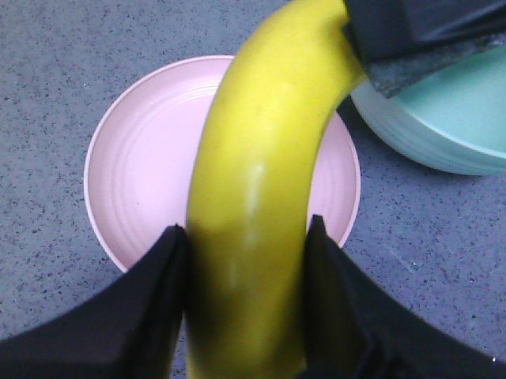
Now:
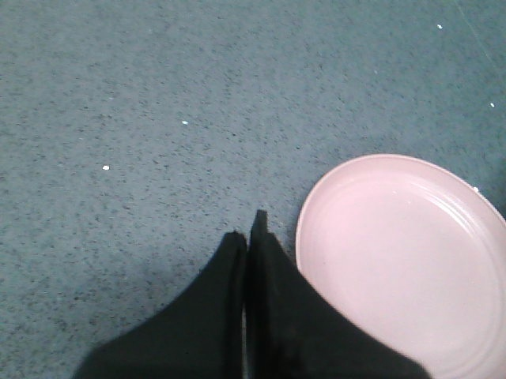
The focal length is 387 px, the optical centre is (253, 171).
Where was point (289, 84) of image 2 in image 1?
[64, 17]
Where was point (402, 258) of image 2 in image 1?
hidden
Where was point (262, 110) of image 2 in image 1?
[37, 59]
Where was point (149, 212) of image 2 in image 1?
out of view
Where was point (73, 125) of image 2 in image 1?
out of view
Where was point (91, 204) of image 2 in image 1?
out of view
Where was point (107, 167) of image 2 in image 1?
out of view
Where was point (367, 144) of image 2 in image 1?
[169, 57]
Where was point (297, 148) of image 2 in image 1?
[88, 88]
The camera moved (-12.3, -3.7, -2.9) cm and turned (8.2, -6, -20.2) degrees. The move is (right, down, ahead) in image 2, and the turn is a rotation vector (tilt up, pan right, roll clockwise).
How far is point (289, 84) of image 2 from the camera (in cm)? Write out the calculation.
Same point in image 1: (64, 17)
Lens distortion: small
Corrected for the turn = (64, 17) rotated by (-8.2, 6, 20.2) degrees = (168, 38)
Disparity in x = 168 - 289 = -121 px
Pixels from centre = 168 - 253 = -85 px
Depth = (focal length * move right - pixels from centre * move ahead) / disparity = (387 * (-12.3) - (-85) * (-2.9)) / (-121) = (-4760.1 - 246.5) / (-121) = -5006.6 / (-121) = 41.4 cm
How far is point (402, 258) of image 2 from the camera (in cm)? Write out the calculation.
Same point in image 1: hidden, so can't triangulate
Depth ~ 33.3 cm
